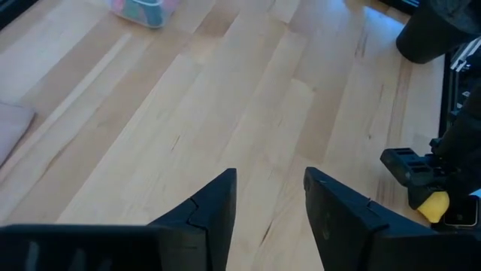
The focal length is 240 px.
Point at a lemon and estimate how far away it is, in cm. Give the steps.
Position in the image: (434, 205)
Opposite edges: (425, 217), (447, 195)
Size in pixels = sqrt((447 - 425)^2 + (217 - 195)^2) = 31 px
Real size ≈ 4.3 cm
Depth = focal length * real size / size in pixels = 240 * 4.3 / 31 = 33.3 cm
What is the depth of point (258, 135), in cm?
36.5
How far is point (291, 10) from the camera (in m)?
0.482
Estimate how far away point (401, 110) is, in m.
0.436
